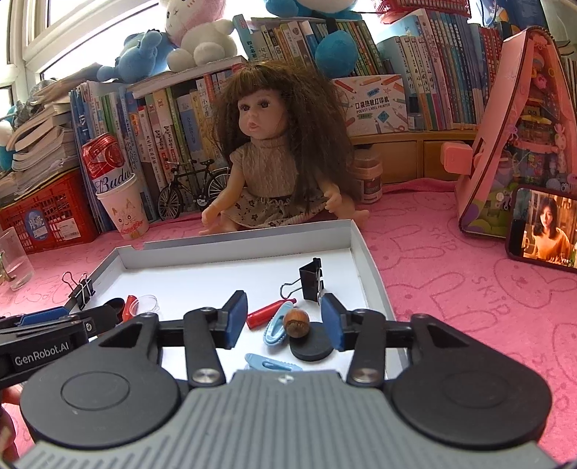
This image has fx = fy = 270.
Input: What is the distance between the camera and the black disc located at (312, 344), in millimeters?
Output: 182
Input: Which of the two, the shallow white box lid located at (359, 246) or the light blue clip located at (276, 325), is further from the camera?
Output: shallow white box lid
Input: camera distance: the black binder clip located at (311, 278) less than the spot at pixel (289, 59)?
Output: Yes
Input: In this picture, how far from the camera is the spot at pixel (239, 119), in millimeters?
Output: 329
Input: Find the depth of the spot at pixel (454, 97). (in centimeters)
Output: 38.8
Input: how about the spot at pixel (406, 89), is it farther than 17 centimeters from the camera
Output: Yes
